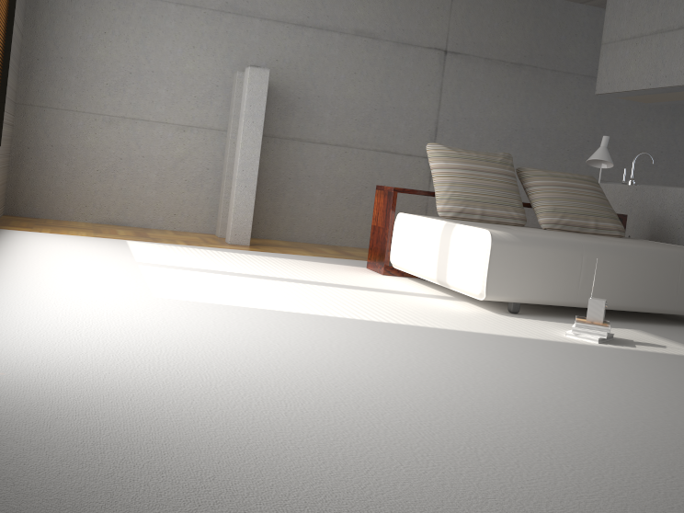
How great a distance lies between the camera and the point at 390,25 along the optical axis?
29.0 ft

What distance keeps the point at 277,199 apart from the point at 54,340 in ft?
18.7

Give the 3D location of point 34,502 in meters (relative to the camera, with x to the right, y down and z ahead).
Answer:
(-0.62, 0.50, 1.68)

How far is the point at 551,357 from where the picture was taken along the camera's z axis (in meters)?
3.94

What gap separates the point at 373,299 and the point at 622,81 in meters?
4.60

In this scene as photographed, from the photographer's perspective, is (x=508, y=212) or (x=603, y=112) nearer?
(x=508, y=212)

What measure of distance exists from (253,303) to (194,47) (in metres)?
4.60

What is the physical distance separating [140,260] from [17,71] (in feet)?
9.95

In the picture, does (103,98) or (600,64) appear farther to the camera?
(600,64)

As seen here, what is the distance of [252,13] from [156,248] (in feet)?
10.2

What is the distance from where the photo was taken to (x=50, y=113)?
787 centimetres

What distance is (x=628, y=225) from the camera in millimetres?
8051

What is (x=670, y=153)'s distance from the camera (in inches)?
400

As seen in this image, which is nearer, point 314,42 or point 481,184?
point 481,184

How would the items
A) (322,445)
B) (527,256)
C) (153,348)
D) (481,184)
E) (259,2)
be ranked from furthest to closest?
(259,2), (481,184), (527,256), (153,348), (322,445)

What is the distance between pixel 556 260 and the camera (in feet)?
17.1

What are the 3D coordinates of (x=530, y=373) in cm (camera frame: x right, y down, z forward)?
(80, 50, 350)

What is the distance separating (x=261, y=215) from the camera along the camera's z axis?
28.4ft

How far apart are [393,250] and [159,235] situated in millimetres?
2435

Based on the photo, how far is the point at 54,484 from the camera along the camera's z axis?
1779 millimetres

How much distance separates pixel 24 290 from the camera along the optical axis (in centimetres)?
402

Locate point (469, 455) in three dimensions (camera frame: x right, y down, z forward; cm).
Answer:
(36, 55, 232)

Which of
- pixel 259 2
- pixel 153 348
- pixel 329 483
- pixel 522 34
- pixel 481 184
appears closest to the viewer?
pixel 329 483
